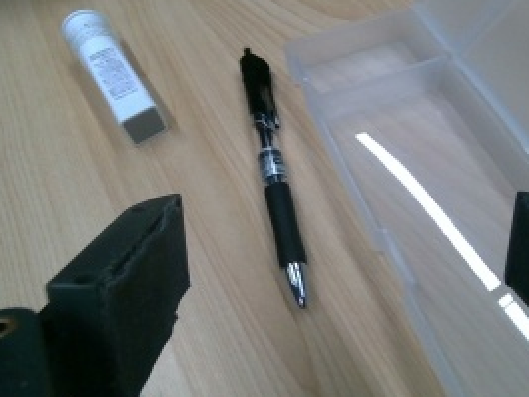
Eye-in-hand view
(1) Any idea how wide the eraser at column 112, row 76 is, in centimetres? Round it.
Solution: Side to side, the width of the eraser at column 112, row 76 is about 2cm.
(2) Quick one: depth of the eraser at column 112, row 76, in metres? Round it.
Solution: Relative to the camera, the eraser at column 112, row 76 sits at a depth of 0.22m.
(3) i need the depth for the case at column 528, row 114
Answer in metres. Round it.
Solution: Relative to the camera, the case at column 528, row 114 sits at a depth of 0.20m.
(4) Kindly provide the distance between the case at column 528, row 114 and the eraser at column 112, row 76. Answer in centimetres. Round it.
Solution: From the case at column 528, row 114 to the eraser at column 112, row 76 it is 20cm.
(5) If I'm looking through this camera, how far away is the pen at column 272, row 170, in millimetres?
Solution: The pen at column 272, row 170 is at a depth of 191mm.
